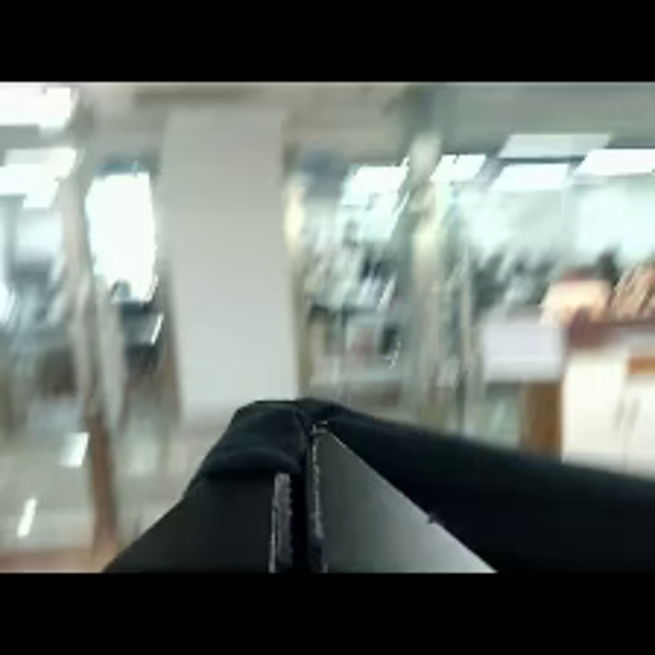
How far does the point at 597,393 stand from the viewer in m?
2.291

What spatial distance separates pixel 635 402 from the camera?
90.57 inches

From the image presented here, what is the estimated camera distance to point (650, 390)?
229.5cm

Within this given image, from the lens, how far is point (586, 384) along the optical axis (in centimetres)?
228.5

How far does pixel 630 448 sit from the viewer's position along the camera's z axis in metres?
2.328

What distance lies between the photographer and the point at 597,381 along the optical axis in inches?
89.95
